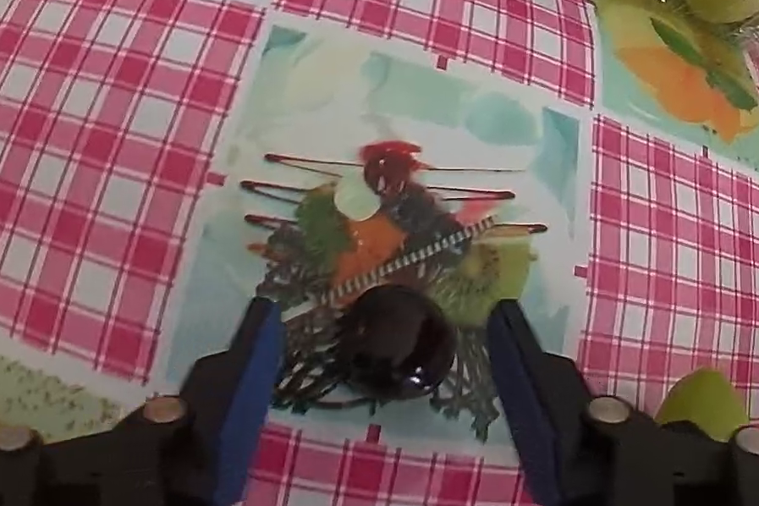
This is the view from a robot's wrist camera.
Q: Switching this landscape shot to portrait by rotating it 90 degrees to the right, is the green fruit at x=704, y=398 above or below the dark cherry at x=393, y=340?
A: Below.
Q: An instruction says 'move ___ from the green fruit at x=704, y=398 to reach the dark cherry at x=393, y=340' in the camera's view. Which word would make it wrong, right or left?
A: Right.
